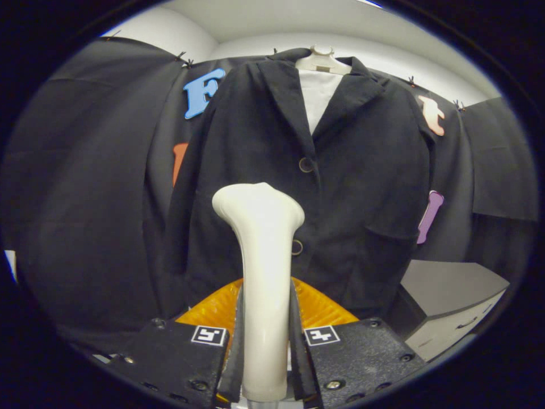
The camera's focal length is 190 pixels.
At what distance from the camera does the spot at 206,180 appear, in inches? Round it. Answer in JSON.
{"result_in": 10}
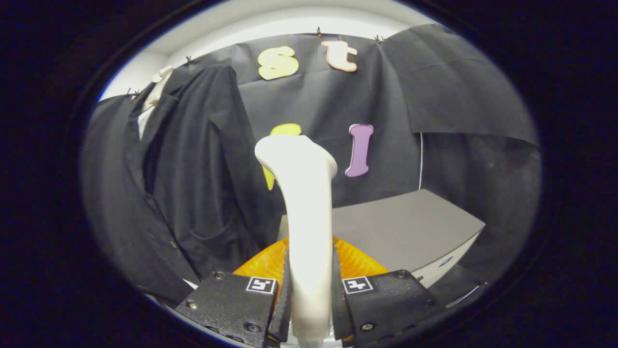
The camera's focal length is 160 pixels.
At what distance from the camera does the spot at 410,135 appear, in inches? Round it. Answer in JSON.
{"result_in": 27}
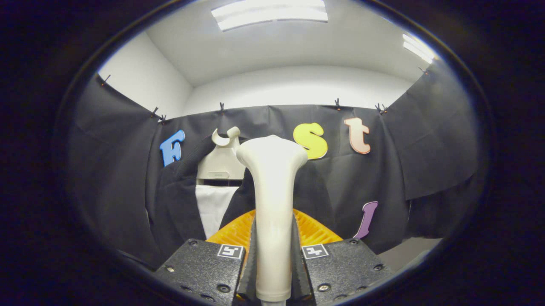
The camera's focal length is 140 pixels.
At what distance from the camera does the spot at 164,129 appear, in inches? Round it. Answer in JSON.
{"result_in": 33}
